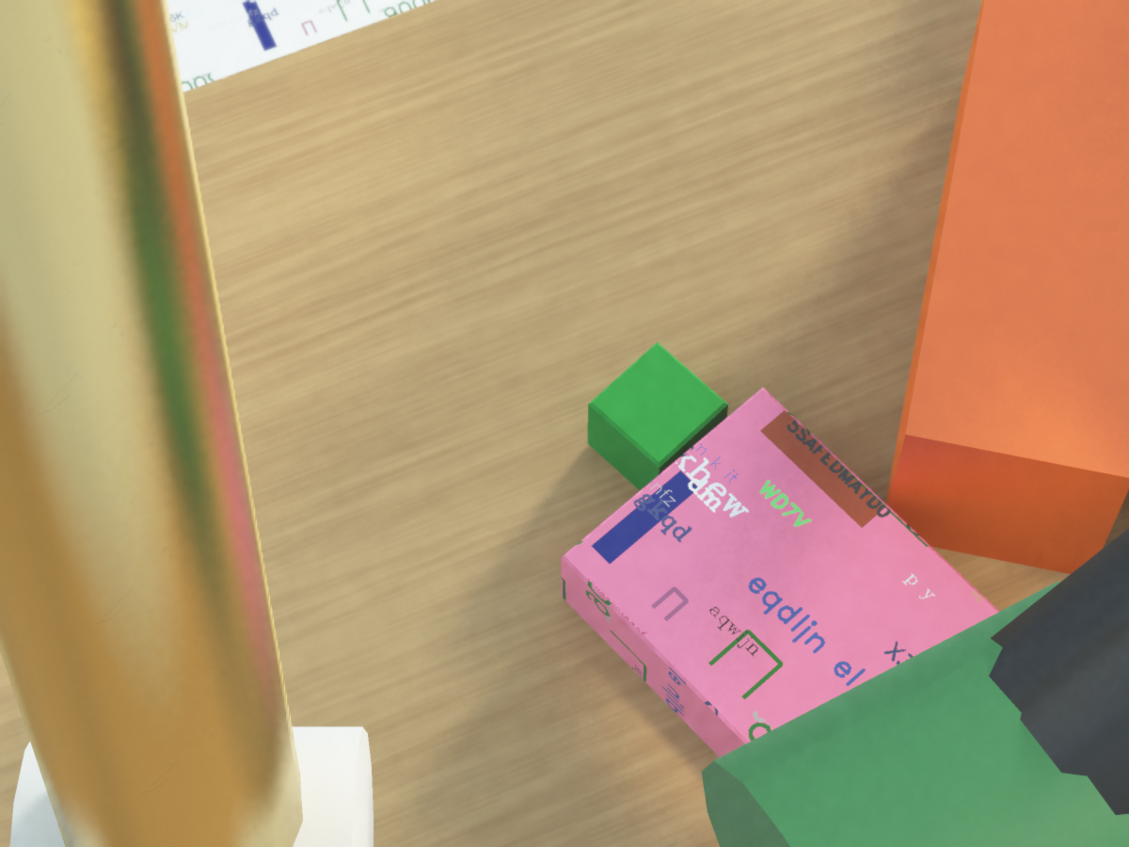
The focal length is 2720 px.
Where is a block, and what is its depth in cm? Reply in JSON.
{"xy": [652, 416], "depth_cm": 71.3}
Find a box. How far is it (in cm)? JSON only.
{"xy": [762, 580], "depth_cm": 69.1}
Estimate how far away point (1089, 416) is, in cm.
67.2
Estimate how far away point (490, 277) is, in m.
0.761
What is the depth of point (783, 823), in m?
0.486
